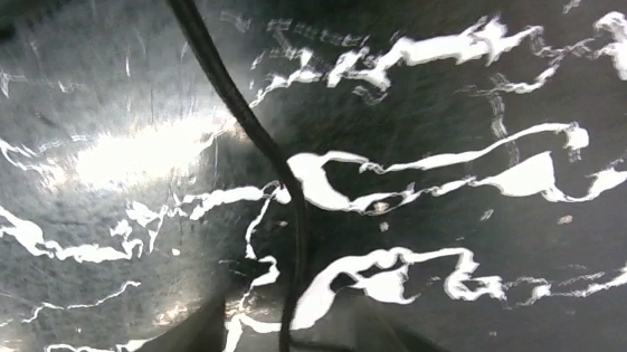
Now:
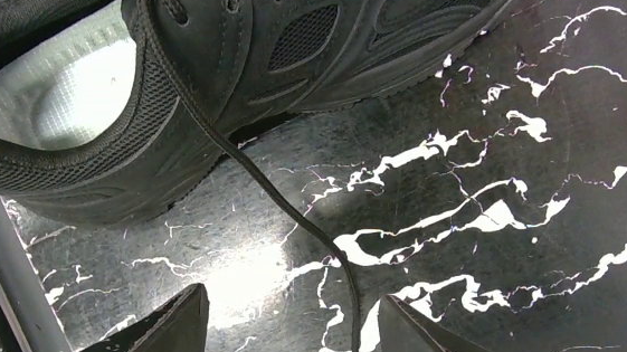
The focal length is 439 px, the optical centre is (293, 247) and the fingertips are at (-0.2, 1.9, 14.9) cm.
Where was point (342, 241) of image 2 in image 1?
[301, 164]
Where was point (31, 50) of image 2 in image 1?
out of view
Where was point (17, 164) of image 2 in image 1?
out of view
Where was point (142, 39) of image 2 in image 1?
out of view
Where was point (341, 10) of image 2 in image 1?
out of view
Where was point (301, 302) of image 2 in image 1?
[218, 244]
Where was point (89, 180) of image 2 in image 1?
out of view
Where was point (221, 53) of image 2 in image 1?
out of view
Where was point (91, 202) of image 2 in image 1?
out of view
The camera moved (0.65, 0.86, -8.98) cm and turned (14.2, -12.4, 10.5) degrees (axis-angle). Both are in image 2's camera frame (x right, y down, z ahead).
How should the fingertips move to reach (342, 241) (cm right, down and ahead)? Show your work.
Same point in image 1: (301, 164)
Lens distortion: small
With the camera's turn undone = (301, 164) rotated by (-14.2, 12.4, -10.5) degrees = (391, 264)
Disparity in x = 391 - 342 = 49 px
Pixels from centre = 391 - 293 = 98 px
Depth = (focal length * move right - pixels from centre * move ahead) / disparity = (439 * 0.65 - 98 * (-8.98)) / 49 = (285.35 - (-880.04)) / 49 = 1165.39 / 49 = 23.8 cm
Right of the camera = (x - centre x) * depth / focal length = (342 - 293) * 23.8 / 439 = 2.7 cm
Down from the camera = (y - centre y) * depth / focal length = (241 - 247) * 23.8 / 439 = -0.3 cm
From the fingertips = (right, down, depth) - fingertips = (2.7, -0.3, 23.8) - (-0.2, 1.9, 14.9) = (2.9, -2.2, 8.9) cm
Between the fingers? no
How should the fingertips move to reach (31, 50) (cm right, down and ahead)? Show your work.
Same point in image 1: out of view, so can't triangulate
Depth: about 18.6 cm
Right of the camera: about -11.3 cm
Down from the camera: about -8.4 cm
From the fingertips = (right, down, depth) - fingertips = (-11.3, -8.4, 18.6) - (-0.2, 1.9, 14.9) = (-11.1, -10.3, 3.7) cm
Between the fingers? no
